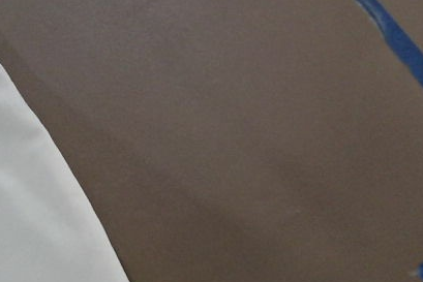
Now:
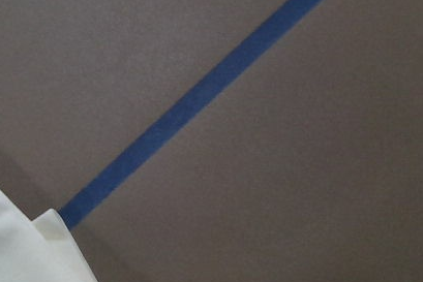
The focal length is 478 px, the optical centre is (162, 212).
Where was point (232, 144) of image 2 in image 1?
out of view
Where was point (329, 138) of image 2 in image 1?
out of view
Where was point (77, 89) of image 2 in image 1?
out of view
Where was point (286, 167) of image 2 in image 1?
out of view
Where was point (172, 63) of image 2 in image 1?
out of view
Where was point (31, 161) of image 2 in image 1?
out of view
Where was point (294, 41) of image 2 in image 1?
out of view
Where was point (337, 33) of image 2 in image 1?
out of view
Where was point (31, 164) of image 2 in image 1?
out of view
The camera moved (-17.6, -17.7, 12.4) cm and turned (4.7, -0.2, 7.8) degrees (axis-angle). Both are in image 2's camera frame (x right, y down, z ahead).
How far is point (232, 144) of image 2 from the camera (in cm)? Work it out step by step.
Match in image 1: out of view, so can't triangulate
Depth ~ 19.2 cm
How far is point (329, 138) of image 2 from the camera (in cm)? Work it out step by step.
Match in image 1: out of view, so can't triangulate
Depth ~ 18.5 cm
